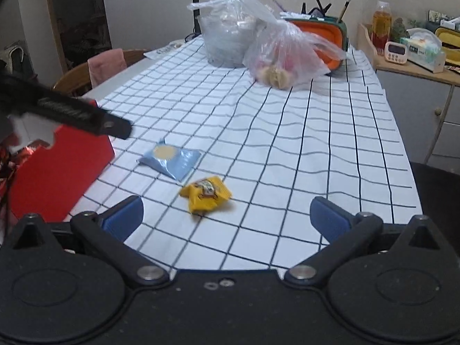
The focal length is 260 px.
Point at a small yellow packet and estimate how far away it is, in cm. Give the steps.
Position in the image: (207, 193)
Edge pixels: (197, 180), (214, 209)
Size in the image = √((214 − 197)² + (209 − 180)²) = 34 px
True size ≈ 4.3 cm
Distance = focal length × true size ÷ size in the image = 260 × 4.3 ÷ 34 = 32.9 cm
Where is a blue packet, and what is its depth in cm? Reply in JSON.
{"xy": [174, 162], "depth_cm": 37.5}
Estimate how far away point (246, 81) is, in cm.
61.7
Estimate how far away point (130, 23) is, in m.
1.190
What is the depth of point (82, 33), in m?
3.113
